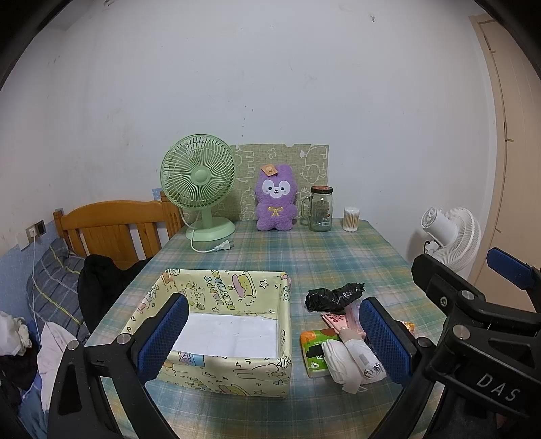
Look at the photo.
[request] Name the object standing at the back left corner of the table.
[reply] A green electric fan
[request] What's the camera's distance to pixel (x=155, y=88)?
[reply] 55.2 cm, roughly.
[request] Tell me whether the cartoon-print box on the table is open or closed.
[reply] The box is open at the top.
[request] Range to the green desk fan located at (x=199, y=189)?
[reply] I'd estimate 52.5 cm.
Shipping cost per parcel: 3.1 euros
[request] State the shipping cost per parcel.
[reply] 3.1 euros
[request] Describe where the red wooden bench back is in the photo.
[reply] The wooden bench back is light brown rather than red, and it is on the left behind the table.
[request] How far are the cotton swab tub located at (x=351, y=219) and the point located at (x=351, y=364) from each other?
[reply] About 53.0 cm.
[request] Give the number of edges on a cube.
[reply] 12 edges
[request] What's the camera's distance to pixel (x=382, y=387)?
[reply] Maybe 19.6 cm.
